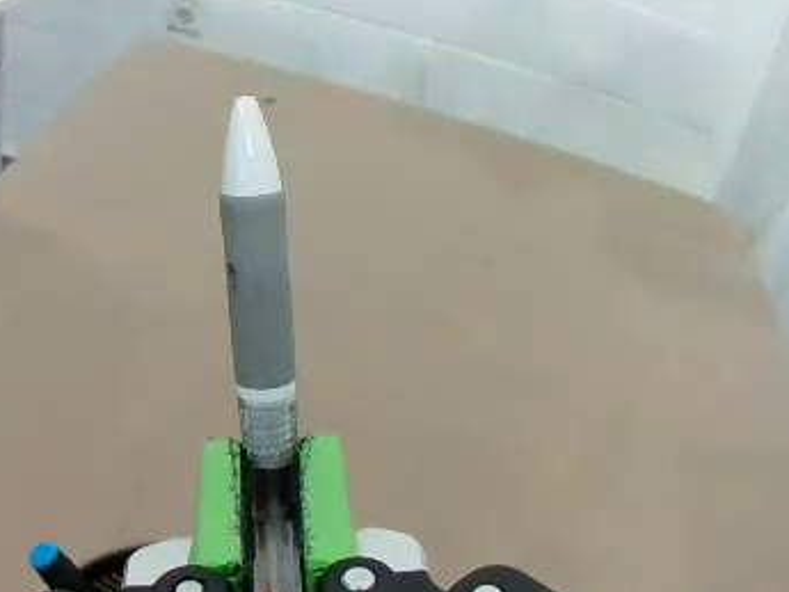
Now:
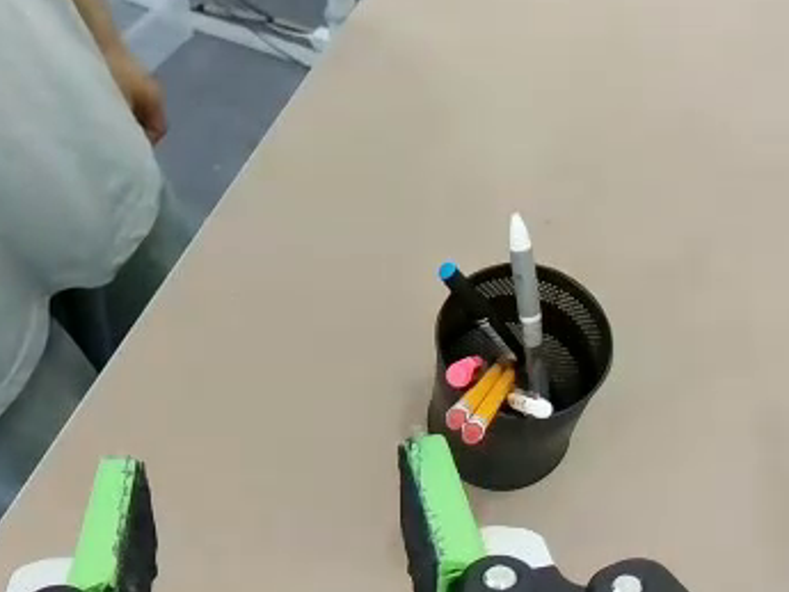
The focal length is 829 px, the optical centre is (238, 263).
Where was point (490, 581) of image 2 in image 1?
on the gripper
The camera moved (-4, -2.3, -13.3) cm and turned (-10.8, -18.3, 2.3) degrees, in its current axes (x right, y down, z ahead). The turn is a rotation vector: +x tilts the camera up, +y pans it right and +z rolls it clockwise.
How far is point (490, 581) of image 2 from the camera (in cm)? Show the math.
Match in image 1: it moves with the camera, so can't triangulate
Estimated depth ~ 10.0 cm
